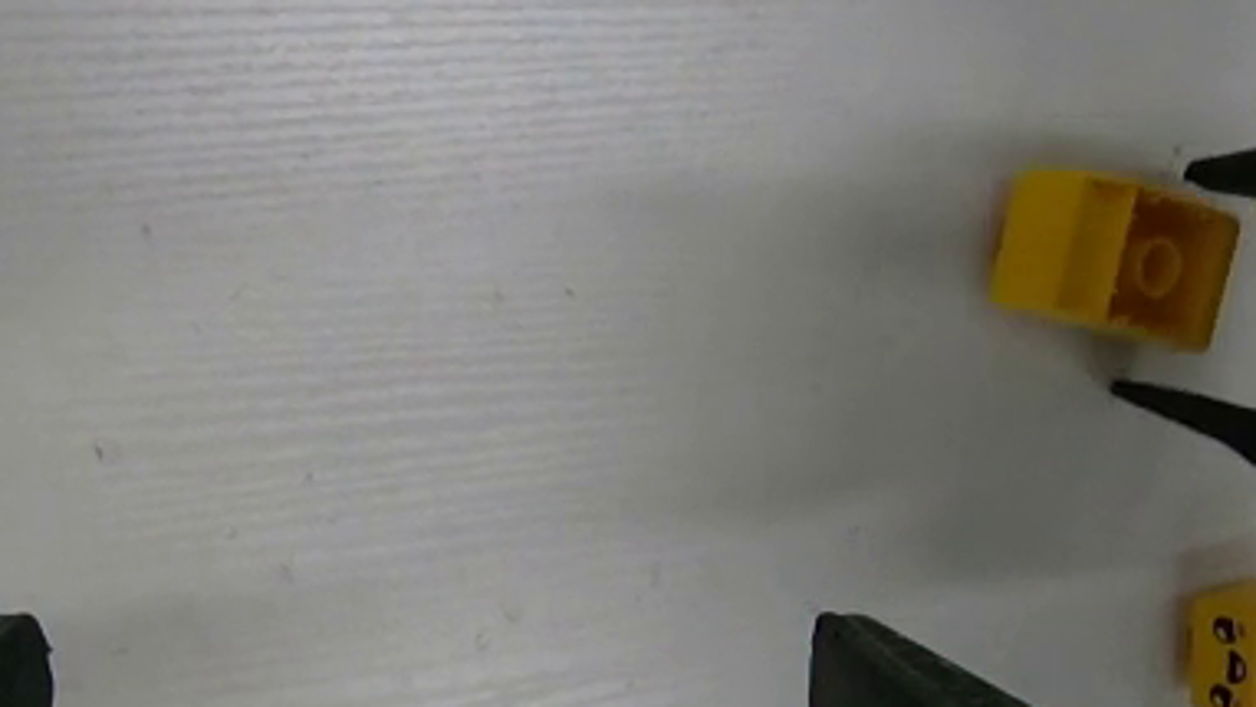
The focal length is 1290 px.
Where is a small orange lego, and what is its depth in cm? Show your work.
Location: (1129, 258)
Edge pixels: (1004, 228), (1224, 283)
Size in the image = √((1224 − 1004)² + (283 − 228)²) = 227 px
True size ≈ 5.4 cm
Depth = focal length × true size ÷ size in the image = 1290 × 5.4 ÷ 227 = 30.7 cm
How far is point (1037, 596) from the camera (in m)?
0.322
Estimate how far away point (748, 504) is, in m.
0.285
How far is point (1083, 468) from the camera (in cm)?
32.0
